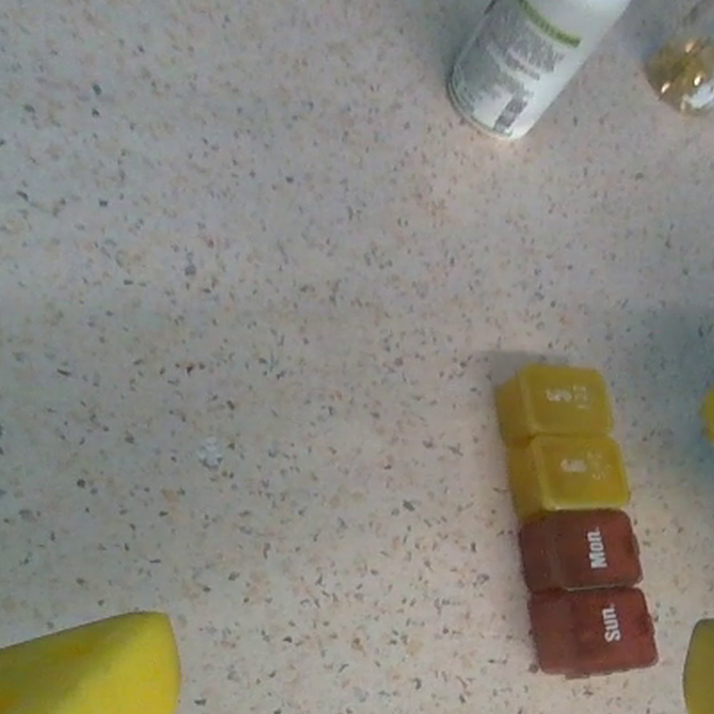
Please estimate the real-world length of the red-brown pill @ 595,631, taking its longest visible dimension. Tell me briefly. Somewhere around 42 millimeters.
Test: the red-brown pill @ 595,631 width greater than 40 millimeters? No.
